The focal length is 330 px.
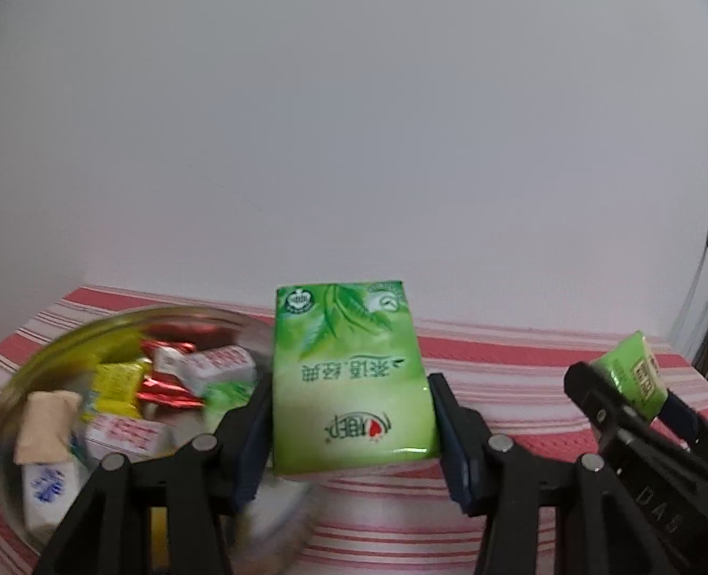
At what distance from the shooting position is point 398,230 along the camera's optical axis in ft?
1.483

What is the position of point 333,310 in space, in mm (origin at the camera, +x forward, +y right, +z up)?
(115, -7, -8)

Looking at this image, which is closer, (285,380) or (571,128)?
(285,380)

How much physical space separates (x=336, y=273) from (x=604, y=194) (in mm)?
467

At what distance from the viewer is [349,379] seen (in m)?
0.099

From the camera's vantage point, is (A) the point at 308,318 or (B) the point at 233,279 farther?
(B) the point at 233,279

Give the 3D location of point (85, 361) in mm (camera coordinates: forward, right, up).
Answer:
(238, -265, -69)

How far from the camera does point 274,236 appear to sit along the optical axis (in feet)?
1.498

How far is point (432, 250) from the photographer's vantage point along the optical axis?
462 mm

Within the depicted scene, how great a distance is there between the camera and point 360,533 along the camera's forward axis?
191mm

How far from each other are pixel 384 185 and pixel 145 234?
38.4cm

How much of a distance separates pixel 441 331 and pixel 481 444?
41.9cm

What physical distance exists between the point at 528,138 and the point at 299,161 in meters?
0.326

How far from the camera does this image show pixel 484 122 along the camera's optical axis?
38.5 centimetres

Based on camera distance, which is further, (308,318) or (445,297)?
(445,297)

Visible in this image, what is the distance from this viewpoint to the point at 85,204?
0.427 m

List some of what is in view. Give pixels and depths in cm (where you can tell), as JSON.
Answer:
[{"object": "round metal bowl", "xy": [50, 355]}, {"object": "green leaf-print tissue pack", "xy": [349, 376], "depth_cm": 10.0}]

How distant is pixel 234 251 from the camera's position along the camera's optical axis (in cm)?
46.5
